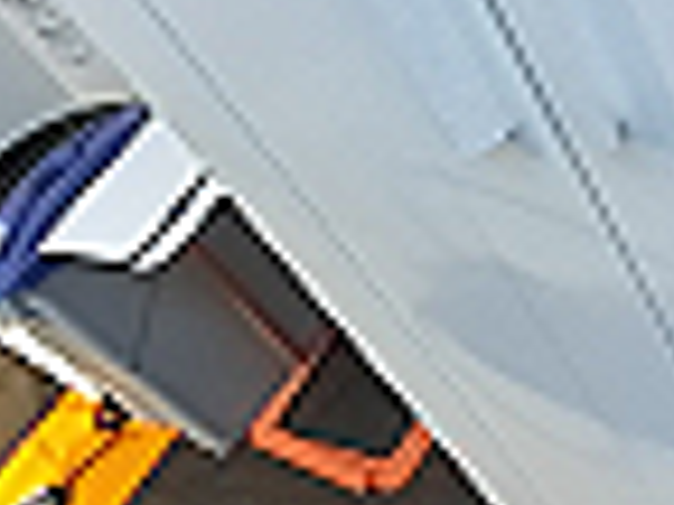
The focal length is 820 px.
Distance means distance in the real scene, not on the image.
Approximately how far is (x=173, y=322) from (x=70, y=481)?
67.2 centimetres

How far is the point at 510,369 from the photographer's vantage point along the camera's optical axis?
694mm

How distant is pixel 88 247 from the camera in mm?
1365

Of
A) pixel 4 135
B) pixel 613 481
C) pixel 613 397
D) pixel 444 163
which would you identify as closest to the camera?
pixel 444 163

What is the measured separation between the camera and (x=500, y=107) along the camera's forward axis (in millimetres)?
434

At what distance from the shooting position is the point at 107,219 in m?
1.41

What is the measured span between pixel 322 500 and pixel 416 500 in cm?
21.5

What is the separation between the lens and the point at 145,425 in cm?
207.7

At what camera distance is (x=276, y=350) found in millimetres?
1823

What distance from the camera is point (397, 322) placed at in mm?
762

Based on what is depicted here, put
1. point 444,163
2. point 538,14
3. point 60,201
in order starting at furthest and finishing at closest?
point 60,201, point 444,163, point 538,14

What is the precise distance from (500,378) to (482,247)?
200mm

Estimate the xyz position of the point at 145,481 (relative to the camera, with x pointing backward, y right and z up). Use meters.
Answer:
(-1.917, -0.433, -0.526)

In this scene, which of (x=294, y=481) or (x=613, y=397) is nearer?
(x=613, y=397)

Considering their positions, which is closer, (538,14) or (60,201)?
(538,14)

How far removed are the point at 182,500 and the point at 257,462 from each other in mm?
201

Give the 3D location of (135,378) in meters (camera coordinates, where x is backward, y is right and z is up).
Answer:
(-1.667, -0.393, -0.251)

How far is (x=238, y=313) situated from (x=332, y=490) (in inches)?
17.27

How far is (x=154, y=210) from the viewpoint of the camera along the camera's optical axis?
1.32 m

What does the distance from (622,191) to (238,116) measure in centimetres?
31.8

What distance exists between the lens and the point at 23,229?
157.8 centimetres

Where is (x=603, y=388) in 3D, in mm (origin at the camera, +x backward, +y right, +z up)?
(-617, 209, -106)

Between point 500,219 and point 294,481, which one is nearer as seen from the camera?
point 500,219
